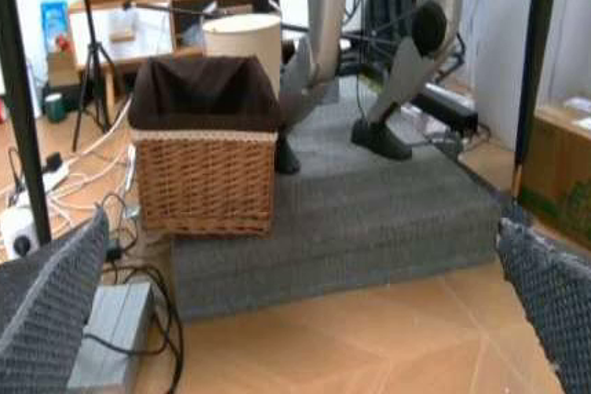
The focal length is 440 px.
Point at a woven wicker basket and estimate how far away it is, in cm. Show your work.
Location: (204, 179)
Edge pixels: (138, 180), (271, 184)
Apparent span = sqrt((271 - 138)^2 + (184 - 180)^2) = 133 px
Physical span: about 28.9 cm
Distance = focal length * physical span / apparent span = 440 * 28.9 / 133 = 95.6 cm
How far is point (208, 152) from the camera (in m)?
0.94
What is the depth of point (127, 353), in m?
0.86
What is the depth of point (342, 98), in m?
1.69
